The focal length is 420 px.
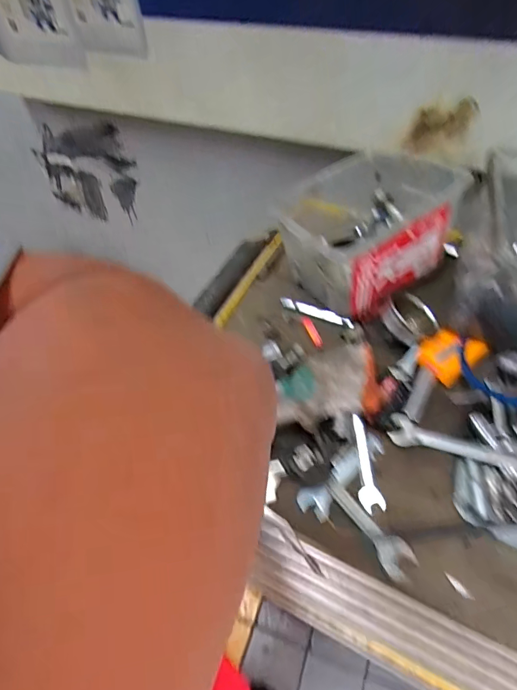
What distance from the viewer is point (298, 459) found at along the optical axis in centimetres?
41.3

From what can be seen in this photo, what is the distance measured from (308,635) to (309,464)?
0.97m

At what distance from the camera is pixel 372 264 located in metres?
0.47

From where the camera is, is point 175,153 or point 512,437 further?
point 175,153

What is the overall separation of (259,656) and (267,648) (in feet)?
0.09

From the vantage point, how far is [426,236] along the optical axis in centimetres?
48.1

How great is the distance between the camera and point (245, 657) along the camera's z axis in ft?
3.63

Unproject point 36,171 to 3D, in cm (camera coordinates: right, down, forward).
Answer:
(-63.5, -49.4, 121.3)

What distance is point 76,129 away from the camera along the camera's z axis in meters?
0.98

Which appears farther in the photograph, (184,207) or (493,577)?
(184,207)

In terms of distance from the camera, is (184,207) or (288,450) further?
(184,207)

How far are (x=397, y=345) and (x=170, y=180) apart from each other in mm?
746

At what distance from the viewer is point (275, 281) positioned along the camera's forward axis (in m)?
0.58

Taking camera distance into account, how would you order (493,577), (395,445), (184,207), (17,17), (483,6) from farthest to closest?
1. (184,207)
2. (17,17)
3. (483,6)
4. (395,445)
5. (493,577)

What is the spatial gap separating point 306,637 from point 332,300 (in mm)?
1026

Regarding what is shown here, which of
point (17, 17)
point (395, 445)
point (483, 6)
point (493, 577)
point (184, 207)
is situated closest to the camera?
point (493, 577)

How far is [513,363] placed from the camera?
439mm

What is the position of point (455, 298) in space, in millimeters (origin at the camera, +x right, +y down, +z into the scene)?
(223, -53, 481)

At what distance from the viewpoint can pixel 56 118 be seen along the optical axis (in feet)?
3.23

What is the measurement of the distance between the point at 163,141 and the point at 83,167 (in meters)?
0.35

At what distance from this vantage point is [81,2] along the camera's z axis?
0.73 m

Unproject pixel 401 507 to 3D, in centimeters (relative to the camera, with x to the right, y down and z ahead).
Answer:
(13.3, 15.1, 39.5)

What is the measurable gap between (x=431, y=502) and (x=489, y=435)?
0.09 meters
